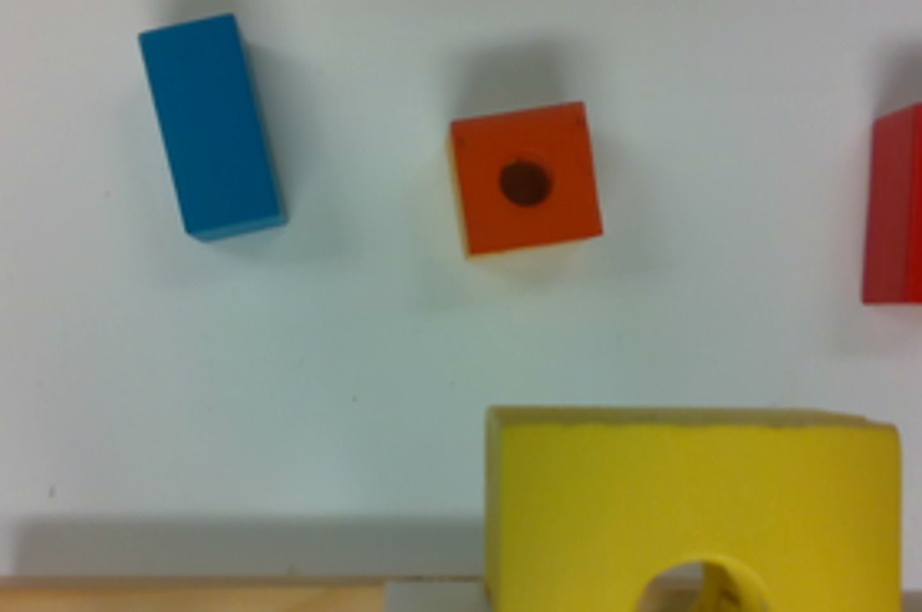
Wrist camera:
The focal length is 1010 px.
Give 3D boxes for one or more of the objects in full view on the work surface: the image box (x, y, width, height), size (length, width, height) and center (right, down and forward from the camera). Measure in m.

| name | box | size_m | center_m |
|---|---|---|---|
| orange block with hole | [451, 102, 152, 155] | [0.041, 0.040, 0.030] | [0.019, -0.038, 0.318] |

